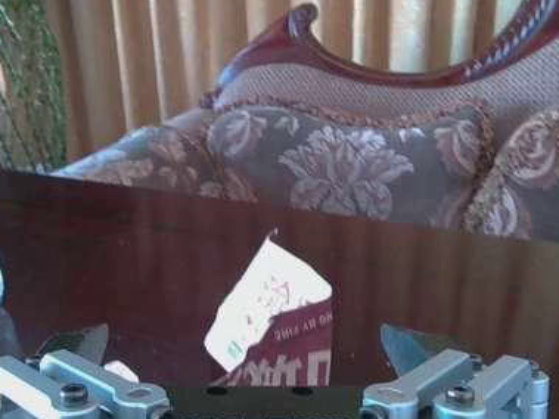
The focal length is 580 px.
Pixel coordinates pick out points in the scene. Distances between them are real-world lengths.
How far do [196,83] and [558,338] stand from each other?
227.8 centimetres

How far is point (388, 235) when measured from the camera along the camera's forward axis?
0.44 meters

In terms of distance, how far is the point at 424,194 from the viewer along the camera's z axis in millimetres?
1364

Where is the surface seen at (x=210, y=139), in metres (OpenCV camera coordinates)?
(-0.187, -0.188, 1.535)

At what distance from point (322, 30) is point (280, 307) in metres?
2.02

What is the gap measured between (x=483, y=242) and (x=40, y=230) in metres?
0.34

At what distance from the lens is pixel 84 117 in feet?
8.84

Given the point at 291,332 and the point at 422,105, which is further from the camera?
the point at 422,105

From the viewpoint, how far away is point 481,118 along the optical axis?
136.6 centimetres

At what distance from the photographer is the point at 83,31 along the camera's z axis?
249.8cm

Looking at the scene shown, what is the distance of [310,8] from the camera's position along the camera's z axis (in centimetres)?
164.0

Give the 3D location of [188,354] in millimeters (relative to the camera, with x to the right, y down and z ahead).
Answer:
(-50, 79, 310)

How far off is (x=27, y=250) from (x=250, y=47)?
4.511 ft

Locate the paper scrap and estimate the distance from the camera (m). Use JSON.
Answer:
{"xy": [267, 314], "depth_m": 0.239}

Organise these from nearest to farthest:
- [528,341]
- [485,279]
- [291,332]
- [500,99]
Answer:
1. [291,332]
2. [528,341]
3. [485,279]
4. [500,99]

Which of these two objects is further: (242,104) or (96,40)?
(96,40)

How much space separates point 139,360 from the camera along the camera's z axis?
30.6 centimetres

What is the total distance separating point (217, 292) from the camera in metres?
0.37
